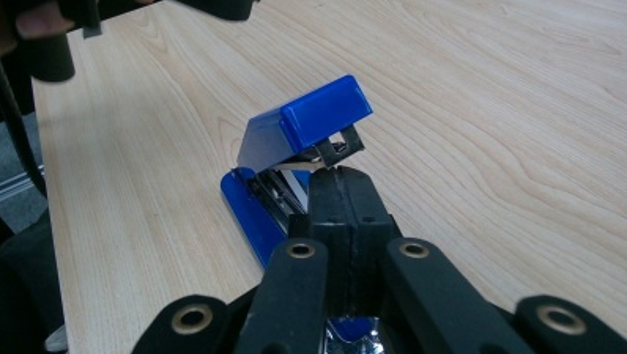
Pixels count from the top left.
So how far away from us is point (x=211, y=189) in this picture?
21.6 centimeters

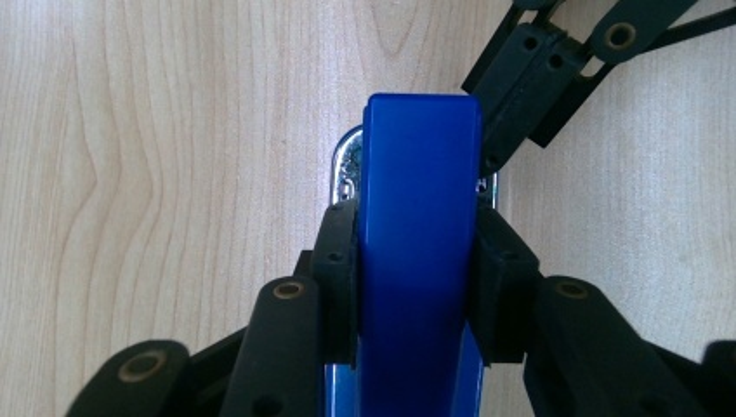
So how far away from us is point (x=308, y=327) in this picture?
5.9 centimeters

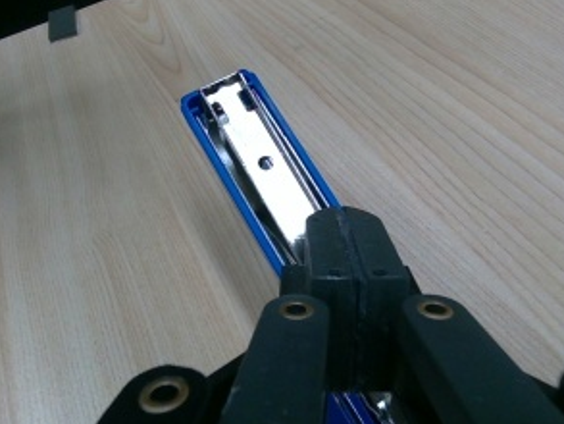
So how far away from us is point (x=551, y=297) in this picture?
14.1 centimeters

